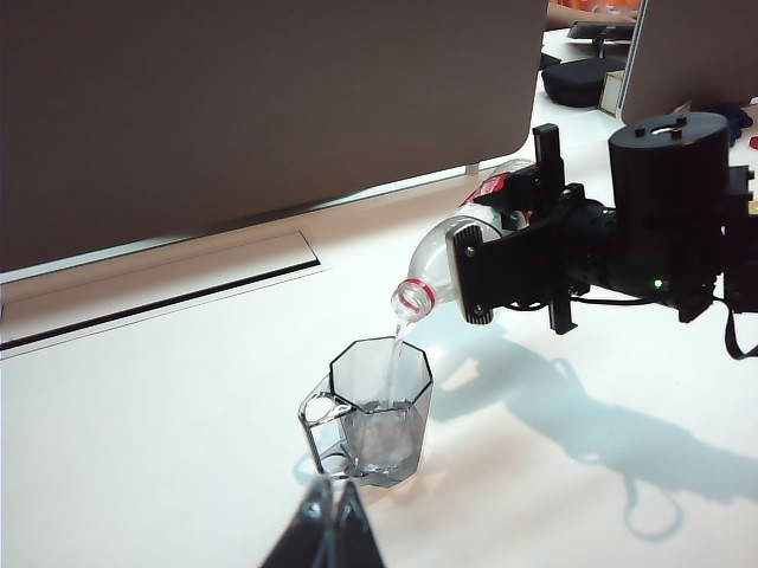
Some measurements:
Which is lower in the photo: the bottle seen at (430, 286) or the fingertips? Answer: The fingertips
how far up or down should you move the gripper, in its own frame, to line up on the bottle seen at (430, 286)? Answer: 4.7 inches down
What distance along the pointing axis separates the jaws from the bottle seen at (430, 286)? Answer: Roughly 11.5 inches
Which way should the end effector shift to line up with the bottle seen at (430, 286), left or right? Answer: Right
